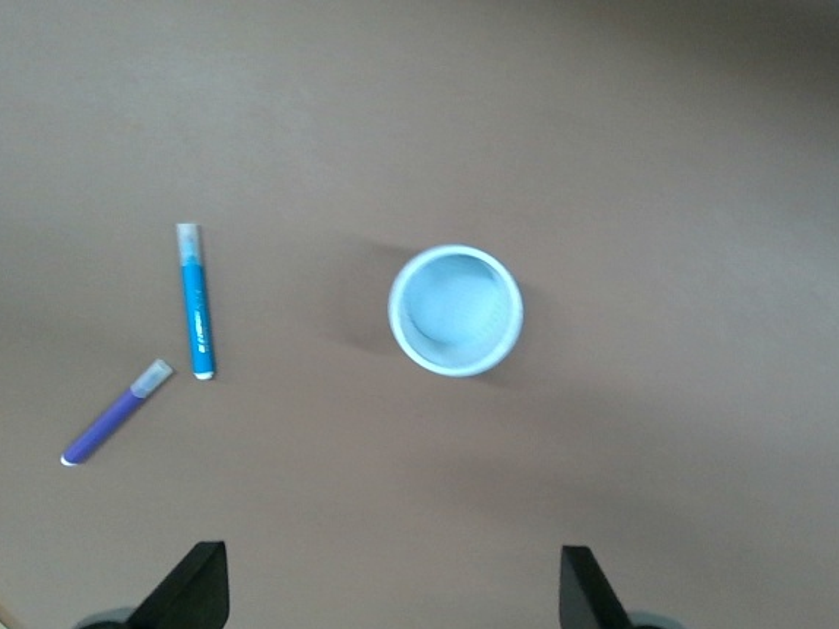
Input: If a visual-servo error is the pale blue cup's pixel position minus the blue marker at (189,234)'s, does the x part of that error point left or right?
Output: right
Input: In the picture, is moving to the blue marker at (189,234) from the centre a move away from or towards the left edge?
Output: towards
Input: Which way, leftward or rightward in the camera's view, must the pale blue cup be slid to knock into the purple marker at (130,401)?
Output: leftward
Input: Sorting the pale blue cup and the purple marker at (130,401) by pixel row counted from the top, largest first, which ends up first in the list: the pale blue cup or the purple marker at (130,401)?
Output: the purple marker
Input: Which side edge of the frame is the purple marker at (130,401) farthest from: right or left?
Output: right
